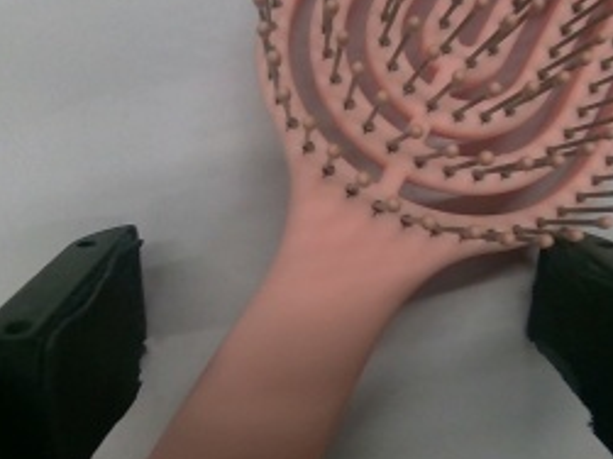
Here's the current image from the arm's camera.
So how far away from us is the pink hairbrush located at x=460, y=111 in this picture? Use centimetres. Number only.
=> 8.2
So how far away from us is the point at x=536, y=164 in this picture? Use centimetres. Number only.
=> 7.7
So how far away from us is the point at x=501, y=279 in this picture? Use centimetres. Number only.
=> 10.3
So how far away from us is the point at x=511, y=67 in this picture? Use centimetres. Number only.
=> 8.3
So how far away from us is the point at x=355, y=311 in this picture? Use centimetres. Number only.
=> 8.6
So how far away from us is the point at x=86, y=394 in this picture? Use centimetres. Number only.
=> 6.5
